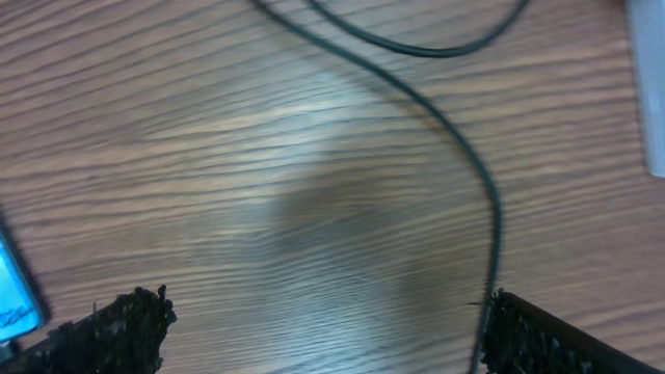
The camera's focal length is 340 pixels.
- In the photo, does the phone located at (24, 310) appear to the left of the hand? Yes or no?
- Yes
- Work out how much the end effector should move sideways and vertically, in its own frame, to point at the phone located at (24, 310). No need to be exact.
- Go 0.20 metres left and 0.09 metres down.
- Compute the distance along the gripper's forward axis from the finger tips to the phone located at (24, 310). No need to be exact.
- I'd say 0.09 metres.
